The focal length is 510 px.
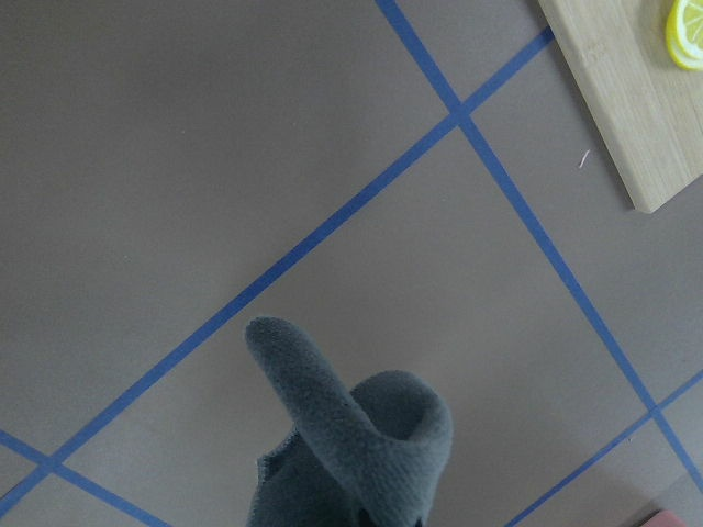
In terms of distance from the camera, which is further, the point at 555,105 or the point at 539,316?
the point at 539,316

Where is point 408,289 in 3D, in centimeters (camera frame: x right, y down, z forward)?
(4.4, 1.8, 39.7)

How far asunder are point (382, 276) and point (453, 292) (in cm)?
6.3

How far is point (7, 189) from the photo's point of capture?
30.2 centimetres

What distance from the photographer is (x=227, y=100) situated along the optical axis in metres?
0.313

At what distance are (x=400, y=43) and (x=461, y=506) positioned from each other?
431 mm

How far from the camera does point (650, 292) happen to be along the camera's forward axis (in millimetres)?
460

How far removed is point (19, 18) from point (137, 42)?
60 mm

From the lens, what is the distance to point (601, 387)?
19.35 inches

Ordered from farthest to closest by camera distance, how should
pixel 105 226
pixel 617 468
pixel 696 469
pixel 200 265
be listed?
pixel 696 469 → pixel 617 468 → pixel 200 265 → pixel 105 226

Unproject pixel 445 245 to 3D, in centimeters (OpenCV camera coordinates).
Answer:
(7.1, -1.6, 39.0)

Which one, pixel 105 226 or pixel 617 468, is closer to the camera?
pixel 105 226

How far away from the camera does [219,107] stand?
1.026ft

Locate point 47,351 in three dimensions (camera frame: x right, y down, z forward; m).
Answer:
(-0.206, 0.058, 0.345)

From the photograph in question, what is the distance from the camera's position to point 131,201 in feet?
1.056

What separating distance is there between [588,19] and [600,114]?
0.222ft

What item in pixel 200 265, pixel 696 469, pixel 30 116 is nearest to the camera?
pixel 30 116

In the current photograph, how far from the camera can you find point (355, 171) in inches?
13.77

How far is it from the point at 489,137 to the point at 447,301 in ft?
0.427

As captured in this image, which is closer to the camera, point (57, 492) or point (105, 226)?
point (105, 226)

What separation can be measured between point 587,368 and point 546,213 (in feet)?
0.560

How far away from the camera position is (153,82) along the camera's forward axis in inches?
11.78

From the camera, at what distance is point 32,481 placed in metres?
0.380
